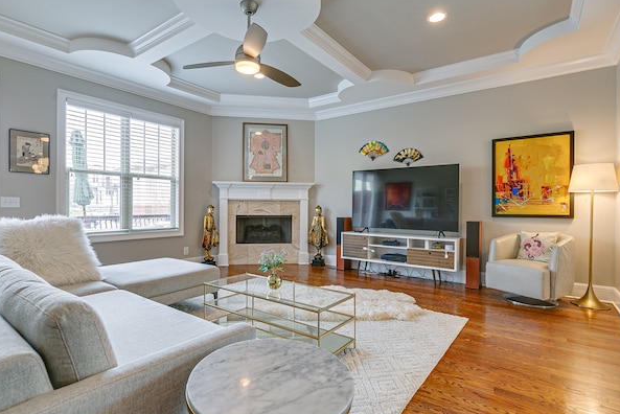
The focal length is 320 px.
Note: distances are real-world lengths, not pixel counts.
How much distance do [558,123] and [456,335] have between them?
2.95 meters

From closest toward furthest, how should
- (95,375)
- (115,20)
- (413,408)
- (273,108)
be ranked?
(95,375) → (413,408) → (115,20) → (273,108)

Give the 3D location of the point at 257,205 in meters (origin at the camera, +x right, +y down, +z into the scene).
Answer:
(-0.94, -0.03, 5.81)

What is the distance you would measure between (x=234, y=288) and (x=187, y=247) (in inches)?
118

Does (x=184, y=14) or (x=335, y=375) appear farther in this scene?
(x=184, y=14)

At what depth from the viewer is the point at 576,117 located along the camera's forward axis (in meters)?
3.73

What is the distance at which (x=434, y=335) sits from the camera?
263 centimetres

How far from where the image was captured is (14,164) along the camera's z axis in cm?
353

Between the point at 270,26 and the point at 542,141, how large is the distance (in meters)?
3.42

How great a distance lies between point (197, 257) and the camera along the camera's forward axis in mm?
5490

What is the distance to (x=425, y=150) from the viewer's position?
15.7 feet

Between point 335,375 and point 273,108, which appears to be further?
point 273,108

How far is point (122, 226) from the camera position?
14.9ft

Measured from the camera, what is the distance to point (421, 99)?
481 cm

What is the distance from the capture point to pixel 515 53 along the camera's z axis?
12.4 feet

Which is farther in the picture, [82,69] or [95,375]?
[82,69]

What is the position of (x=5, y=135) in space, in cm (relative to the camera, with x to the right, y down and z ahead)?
(-325, -76, 347)

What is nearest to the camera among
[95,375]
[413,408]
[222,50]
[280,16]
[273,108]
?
[95,375]

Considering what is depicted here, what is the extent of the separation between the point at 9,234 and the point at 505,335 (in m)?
3.92

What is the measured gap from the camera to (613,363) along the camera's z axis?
7.19 ft

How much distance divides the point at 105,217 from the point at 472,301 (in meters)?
4.73

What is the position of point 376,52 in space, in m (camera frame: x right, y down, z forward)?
(0.79, -1.83, 3.83)

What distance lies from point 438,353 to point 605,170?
2.71 m
